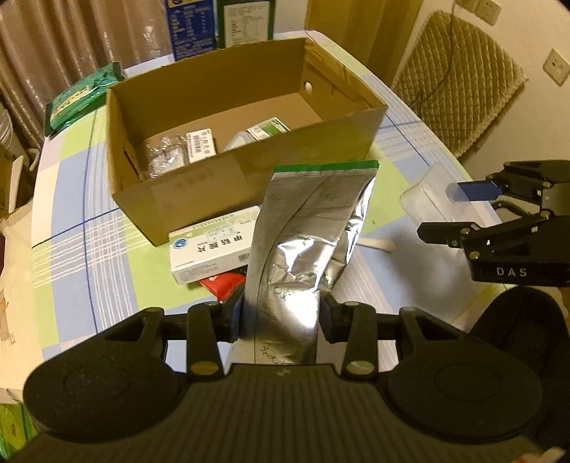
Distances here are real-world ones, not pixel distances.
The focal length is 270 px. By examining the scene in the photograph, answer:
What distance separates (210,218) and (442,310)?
0.340 metres

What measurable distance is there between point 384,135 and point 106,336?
50.4cm

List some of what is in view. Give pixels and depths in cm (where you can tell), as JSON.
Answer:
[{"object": "padded chair", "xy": [460, 82], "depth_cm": 64.8}, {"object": "white medicine box", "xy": [210, 246], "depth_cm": 28.8}, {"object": "white spoon handle", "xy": [378, 244], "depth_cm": 34.7}, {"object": "red packet", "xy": [224, 287]}, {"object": "green packet", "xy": [78, 96], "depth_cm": 39.5}, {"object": "silver foil pouch", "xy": [306, 242], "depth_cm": 12.4}]

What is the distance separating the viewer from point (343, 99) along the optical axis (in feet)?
1.218

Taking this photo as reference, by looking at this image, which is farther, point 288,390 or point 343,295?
point 343,295

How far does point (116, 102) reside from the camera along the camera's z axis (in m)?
0.294

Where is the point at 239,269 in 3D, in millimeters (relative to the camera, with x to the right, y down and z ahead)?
(-51, 49, 301)

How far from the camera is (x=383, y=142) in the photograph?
445 mm

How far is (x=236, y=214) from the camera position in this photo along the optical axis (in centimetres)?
32.7

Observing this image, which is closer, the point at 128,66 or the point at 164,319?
the point at 164,319

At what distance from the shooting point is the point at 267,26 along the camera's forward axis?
443 mm

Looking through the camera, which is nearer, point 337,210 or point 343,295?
point 337,210

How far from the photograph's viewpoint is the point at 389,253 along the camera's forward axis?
345mm

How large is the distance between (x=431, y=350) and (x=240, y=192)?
0.914ft

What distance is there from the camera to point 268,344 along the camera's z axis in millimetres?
116

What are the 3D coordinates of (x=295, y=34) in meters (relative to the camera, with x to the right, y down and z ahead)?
(0.036, -0.565, 0.629)

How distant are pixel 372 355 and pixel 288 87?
1.639 ft

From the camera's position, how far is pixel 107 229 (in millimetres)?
328
